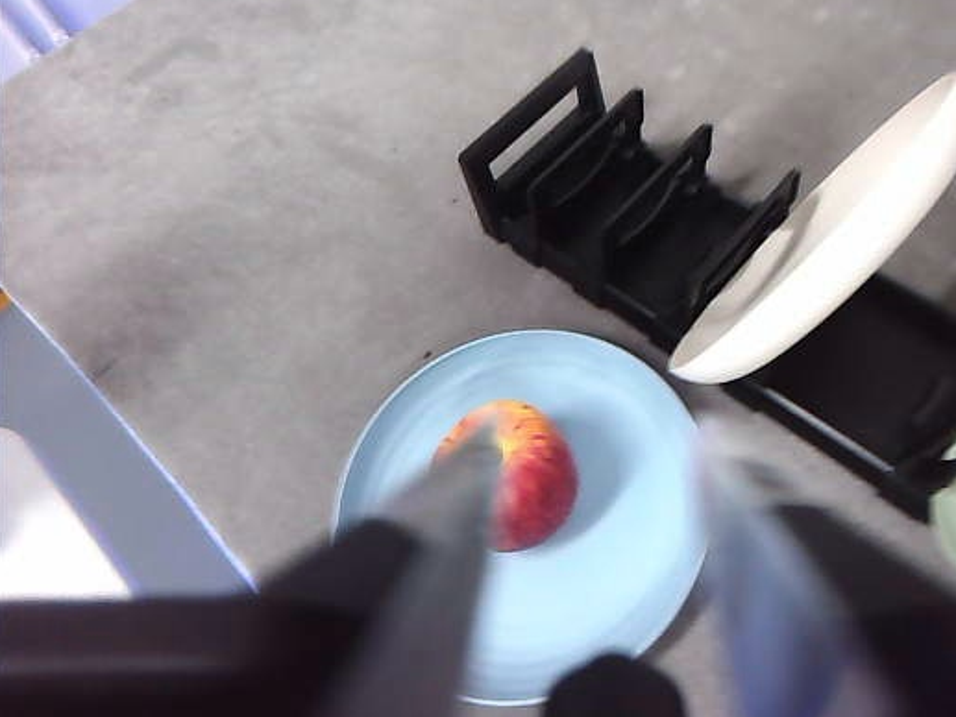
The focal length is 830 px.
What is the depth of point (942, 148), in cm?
33.9
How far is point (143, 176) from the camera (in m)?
0.62
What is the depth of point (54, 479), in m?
0.50
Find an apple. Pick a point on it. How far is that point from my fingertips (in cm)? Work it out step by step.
Where the fingertips would meet: pixel (600, 438), depth ≈ 13.4 cm
Apple: pixel (539, 473), depth ≈ 40.1 cm
Ahead = object depth - fingertip depth = 40.1 - 13.4 = 26.7 cm
Right of the fingertips ≈ -3.0 cm
Down from the fingertips ≈ 6.9 cm
Total distance = √(ahead² + right² + down²) = √(26.7² + (-3.0)² + 6.9²) = 27.7 cm
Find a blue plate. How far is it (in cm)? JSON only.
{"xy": [605, 584], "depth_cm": 43.2}
